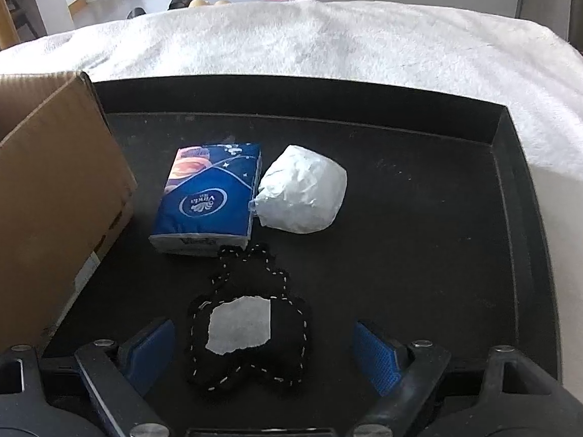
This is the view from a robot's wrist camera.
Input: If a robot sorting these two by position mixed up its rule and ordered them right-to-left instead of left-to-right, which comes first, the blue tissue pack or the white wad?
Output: The white wad.
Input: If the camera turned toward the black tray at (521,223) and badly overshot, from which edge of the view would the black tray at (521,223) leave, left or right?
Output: Left.
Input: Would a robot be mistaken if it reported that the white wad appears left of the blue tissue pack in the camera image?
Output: Yes.
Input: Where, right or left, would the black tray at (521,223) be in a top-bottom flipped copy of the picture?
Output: Right.
